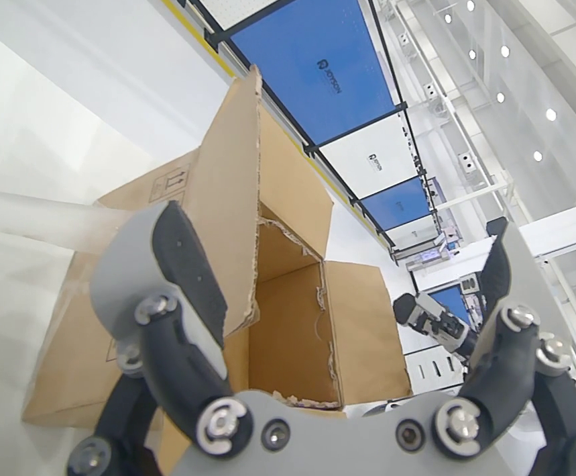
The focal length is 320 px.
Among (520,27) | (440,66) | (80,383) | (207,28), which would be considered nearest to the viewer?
(80,383)

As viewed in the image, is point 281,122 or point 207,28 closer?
point 207,28

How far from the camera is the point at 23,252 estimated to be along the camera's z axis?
1.123 feet

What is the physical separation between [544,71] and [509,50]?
893 mm

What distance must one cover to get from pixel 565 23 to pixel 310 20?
5182 mm

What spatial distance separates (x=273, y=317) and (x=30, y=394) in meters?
0.34

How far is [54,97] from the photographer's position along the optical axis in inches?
16.17

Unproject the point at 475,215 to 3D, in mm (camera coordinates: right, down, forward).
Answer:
(3579, -414, 5652)

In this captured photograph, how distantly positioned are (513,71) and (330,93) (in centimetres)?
501.8

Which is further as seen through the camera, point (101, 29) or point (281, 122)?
point (281, 122)

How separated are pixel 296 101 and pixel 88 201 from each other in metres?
2.60

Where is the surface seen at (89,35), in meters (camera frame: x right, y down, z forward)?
(-0.802, -0.807, 1.308)

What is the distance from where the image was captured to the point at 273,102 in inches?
106.79

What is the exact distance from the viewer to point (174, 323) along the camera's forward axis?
8.6cm

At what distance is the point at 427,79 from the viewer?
6145mm

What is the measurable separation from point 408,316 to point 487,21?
7567 millimetres

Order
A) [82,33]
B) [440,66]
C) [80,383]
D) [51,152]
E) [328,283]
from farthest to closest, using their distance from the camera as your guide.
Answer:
[440,66] → [82,33] → [328,283] → [51,152] → [80,383]

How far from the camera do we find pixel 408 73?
246.07 inches

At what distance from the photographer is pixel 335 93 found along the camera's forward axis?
2.68 metres

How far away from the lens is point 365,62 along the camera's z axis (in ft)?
7.92

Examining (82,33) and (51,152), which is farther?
(82,33)

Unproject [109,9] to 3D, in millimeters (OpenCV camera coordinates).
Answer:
(-817, -1032, 1452)

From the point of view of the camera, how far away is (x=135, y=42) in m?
1.54
